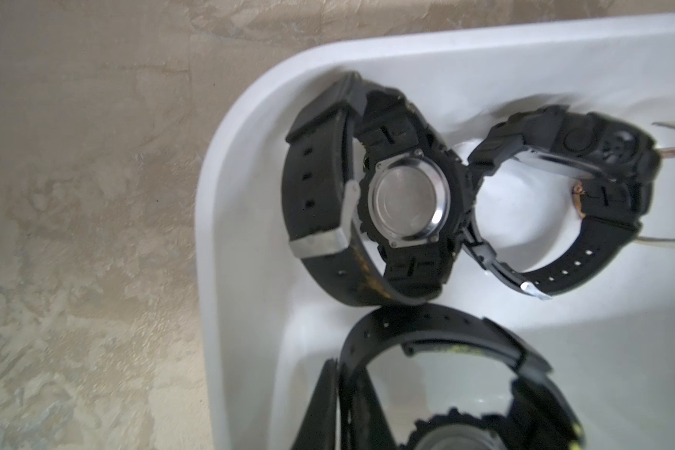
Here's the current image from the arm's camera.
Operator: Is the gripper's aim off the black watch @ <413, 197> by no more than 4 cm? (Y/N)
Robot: N.
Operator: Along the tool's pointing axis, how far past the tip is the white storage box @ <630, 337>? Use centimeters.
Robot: Approximately 3.8 cm.
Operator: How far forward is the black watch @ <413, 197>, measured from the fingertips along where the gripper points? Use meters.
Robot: Approximately 0.042 m.
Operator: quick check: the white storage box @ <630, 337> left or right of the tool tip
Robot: Right.
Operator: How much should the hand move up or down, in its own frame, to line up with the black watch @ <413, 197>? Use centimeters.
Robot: Up: 4.7 cm.
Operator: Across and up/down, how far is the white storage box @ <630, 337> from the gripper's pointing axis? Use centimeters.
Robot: Right: 15.8 cm; down: 2.9 cm.
